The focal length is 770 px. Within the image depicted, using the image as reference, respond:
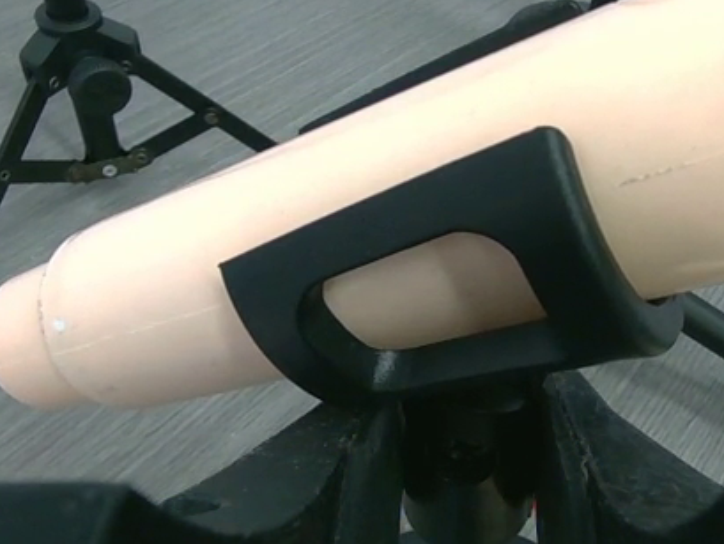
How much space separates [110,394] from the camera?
0.390 ft

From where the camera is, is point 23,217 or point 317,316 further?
point 23,217

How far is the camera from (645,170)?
0.07 m

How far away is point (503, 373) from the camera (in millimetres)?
85

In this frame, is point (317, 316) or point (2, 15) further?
point (2, 15)

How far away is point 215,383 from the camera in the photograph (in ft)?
0.36

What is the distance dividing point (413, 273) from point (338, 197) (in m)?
0.01

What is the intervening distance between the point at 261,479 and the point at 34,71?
0.26m

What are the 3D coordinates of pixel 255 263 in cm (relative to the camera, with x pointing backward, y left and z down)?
(-9.0, 1.2, -0.1)

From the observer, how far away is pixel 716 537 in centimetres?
3.8

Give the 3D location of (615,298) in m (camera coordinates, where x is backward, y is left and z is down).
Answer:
(-0.072, -0.025, 0.003)

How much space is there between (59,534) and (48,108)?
15.90 inches

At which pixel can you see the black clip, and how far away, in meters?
(473,277), 0.082 meters

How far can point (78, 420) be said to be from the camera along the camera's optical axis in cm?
29.7

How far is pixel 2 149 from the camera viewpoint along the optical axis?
30.6 cm

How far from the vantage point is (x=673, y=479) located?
78mm

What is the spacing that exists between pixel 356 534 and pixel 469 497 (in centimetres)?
3.1

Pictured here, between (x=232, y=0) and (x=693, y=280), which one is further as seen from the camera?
(x=232, y=0)
